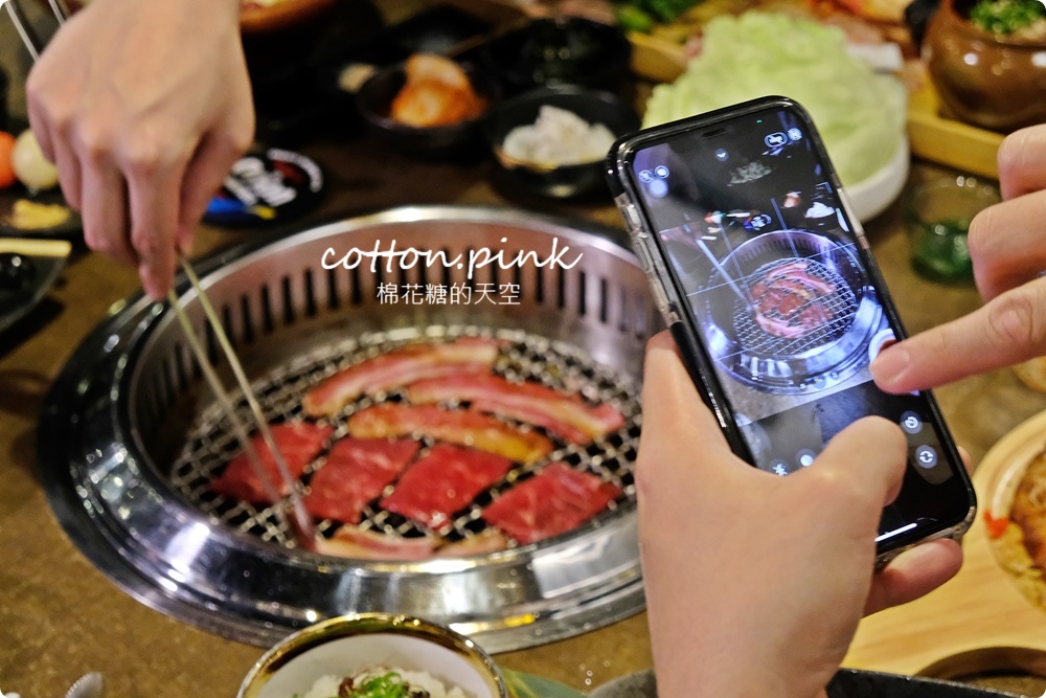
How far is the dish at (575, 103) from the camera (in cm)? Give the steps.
Edges: (485, 130), (638, 129)
True size: about 9.8 cm
Size in the image = sqrt((638 - 485)^2 + (130 - 129)^2) = 153 px
Focal length: about 1860 px
Distance = focal length * true size / size in the image = 1860 * 9.8 / 153 = 119.1 cm
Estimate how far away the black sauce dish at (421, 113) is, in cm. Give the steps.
Edges: (357, 107), (487, 107)
True size: about 8.6 cm
Size in the image = 487 - 357 = 130 px
Distance = focal length * true size / size in the image = 1860 * 8.6 / 130 = 123.0 cm
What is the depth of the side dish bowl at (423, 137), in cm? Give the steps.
Edges: (357, 106), (489, 106)
True size: about 8.8 cm
Size in the image = 489 - 357 = 132 px
Distance = focal length * true size / size in the image = 1860 * 8.8 / 132 = 124.0 cm
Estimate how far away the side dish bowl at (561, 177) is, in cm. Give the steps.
Edges: (487, 126), (639, 126)
True size: about 9.9 cm
Size in the image = 639 - 487 = 152 px
Distance = focal length * true size / size in the image = 1860 * 9.9 / 152 = 121.1 cm
